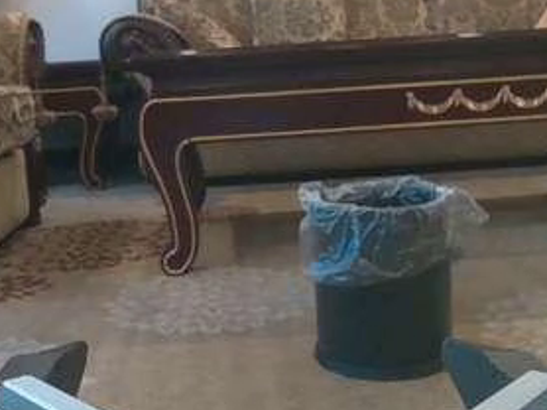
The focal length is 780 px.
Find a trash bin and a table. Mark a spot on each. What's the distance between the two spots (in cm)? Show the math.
Trash bin: at (382, 278), depth ≈ 115.9 cm
Table: at (500, 81), depth ≈ 176.9 cm
Gap in the image plane ≈ 53.9 cm
Depth gap = 176.9 - 115.9 = 61.0 cm
Total distance = √(gap in the image plane² + depth gap²) = √(53.9² + 61.0²) = 81.4 cm
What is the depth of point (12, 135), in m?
2.01
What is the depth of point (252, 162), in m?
2.96
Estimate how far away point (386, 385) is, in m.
1.16
